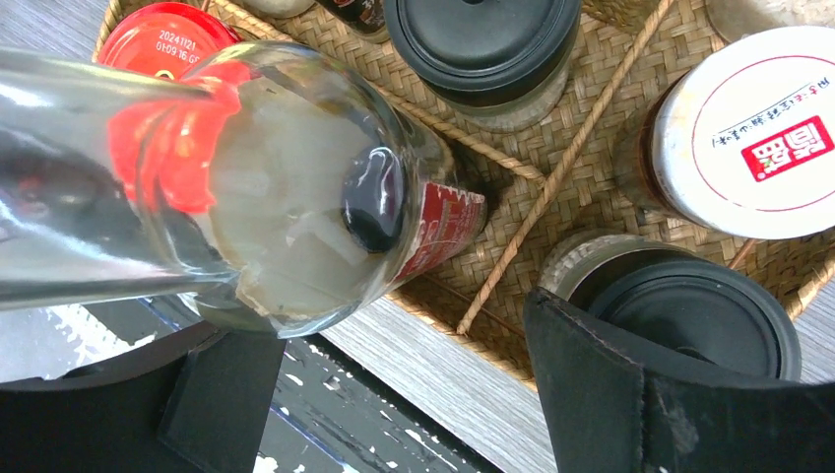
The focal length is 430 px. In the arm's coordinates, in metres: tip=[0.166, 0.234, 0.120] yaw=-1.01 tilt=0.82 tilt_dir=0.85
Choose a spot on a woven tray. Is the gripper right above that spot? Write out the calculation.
Woven tray: at (456, 286)
Where the gripper would land: (461, 255)
Gap right in the picture ≈ -0.004 m
Gap up in the picture ≈ -0.019 m
Picture right, in the arm's axes = (cos(yaw), sin(yaw)) = (cos(-1.01), sin(-1.01)) = (0.532, -0.847)
Picture up, in the arm's axes = (-sin(yaw), cos(yaw)) = (0.847, 0.532)
Move = gap right × picture right + gap up × picture up = -0.004 × (0.532, -0.847) + (-0.019) × (0.847, 0.532) = (-0.018, -0.007) m
Goal = tip + move = (0.166, 0.234) + (-0.018, -0.007) = (0.148, 0.227) m
Length of the move = √((-0.018)² + (-0.007)²) = 0.019 m
Lined up (within 0.02 m)? 0.019 < 0.02, so yes
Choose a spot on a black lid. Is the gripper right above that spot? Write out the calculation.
Black lid: at (674, 298)
Where the gripper would land: (461, 255)
Gap right in the picture ≈ 0.081 m
Gap up in the picture ≈ 0.006 m, ignoring height (the point only appears below the landing spot because of the viewpoint)
Picture right, in the arm's axes = (cos(yaw), sin(yaw)) = (cos(-1.01), sin(-1.01)) = (0.532, -0.847)
Picture up, in the arm's axes = (-sin(yaw), cos(yaw)) = (0.847, 0.532)
Move = gap right × picture right + gap up × picture up = 0.081 × (0.532, -0.847) + 0.006 × (0.847, 0.532) = (0.048, -0.065) m
Goal = tip + move = (0.166, 0.234) + (0.048, -0.065) = (0.214, 0.169) m
Length of the move = √(0.048² + (-0.065)²) = 0.081 m
Lined up (within 0.02 m)? 0.081 ≥ 0.02, so no
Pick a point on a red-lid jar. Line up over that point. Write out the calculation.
Red-lid jar: at (169, 34)
Where the gripper would land: (461, 255)
Gap right in the picture ≈ -0.066 m
Gap up in the picture ≈ 0.084 m
Picture right, in the arm's axes = (cos(yaw), sin(yaw)) = (cos(-1.01), sin(-1.01)) = (0.532, -0.847)
Picture up, in the arm's axes = (-sin(yaw), cos(yaw)) = (0.847, 0.532)
Move = gap right × picture right + gap up × picture up = -0.066 × (0.532, -0.847) + 0.084 × (0.847, 0.532) = (0.036, 0.101) m
Goal = tip + move = (0.166, 0.234) + (0.036, 0.101) = (0.202, 0.335) m
Length of the move = √(0.036² + 0.101²) = 0.107 m
Lined up before the move (within 0.02 m)? 0.107 ≥ 0.02, so no
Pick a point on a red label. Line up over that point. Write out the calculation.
Red label: at (790, 148)
Where the gripper would land: (461, 255)
Gap right in the picture ≈ 0.114 m
Gap up in the picture ≈ 0.048 m
Picture right, in the arm's axes = (cos(yaw), sin(yaw)) = (cos(-1.01), sin(-1.01)) = (0.532, -0.847)
Picture up, in the arm's axes = (-sin(yaw), cos(yaw)) = (0.847, 0.532)
Move = gap right × picture right + gap up × picture up = 0.114 × (0.532, -0.847) + 0.048 × (0.847, 0.532) = (0.101, -0.071) m
Goal = tip + move = (0.166, 0.234) + (0.101, -0.071) = (0.267, 0.163) m
Length of the move = √(0.101² + (-0.071)²) = 0.123 m
Lined up before the move (within 0.02 m)? 0.123 ≥ 0.02, so no
